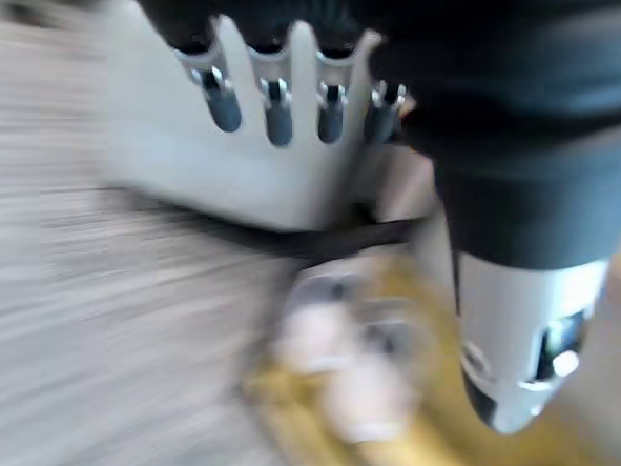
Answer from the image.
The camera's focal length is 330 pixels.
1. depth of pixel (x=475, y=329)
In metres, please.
About 0.114 metres.
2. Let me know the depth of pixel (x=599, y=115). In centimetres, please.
6.2 centimetres from the camera.
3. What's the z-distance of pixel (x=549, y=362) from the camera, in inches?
Approximately 4.2 inches.
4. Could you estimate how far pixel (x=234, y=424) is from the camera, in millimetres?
Approximately 669 millimetres.
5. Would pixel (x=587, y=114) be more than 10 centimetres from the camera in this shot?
No.
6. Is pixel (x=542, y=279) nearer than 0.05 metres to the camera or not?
No.
